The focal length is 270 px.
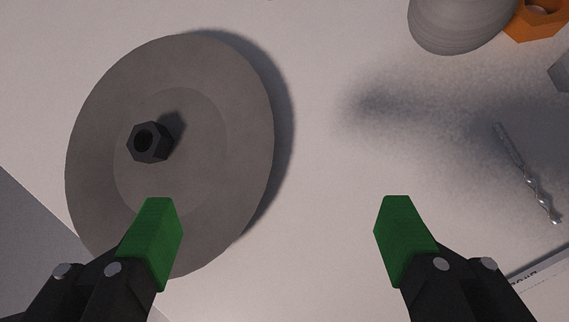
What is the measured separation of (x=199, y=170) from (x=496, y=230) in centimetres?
21.2

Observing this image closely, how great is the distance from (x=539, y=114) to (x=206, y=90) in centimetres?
23.9

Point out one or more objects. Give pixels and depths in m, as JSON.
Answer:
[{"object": "ball", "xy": [457, 23], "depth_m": 0.147}, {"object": "nut", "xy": [143, 139], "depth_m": 0.241}, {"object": "plate", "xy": [200, 158], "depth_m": 0.228}]

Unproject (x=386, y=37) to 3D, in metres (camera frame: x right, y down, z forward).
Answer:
(0.077, -0.093, 0.203)

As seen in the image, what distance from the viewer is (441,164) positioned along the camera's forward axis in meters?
0.177

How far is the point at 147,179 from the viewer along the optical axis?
0.788 ft

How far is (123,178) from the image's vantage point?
24.9 centimetres

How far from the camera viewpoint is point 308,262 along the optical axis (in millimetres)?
191

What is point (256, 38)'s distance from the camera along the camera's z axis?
0.237m

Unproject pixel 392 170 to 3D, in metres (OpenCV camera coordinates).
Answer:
(0.074, 0.006, 0.185)

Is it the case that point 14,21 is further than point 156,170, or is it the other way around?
point 14,21

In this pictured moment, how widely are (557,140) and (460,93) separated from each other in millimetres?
59

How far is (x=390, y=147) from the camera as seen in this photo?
0.188 metres

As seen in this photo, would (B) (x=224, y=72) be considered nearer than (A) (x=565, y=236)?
No

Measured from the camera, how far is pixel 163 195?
0.232 metres

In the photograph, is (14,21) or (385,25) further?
(14,21)

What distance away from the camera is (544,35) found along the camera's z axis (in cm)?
16.9
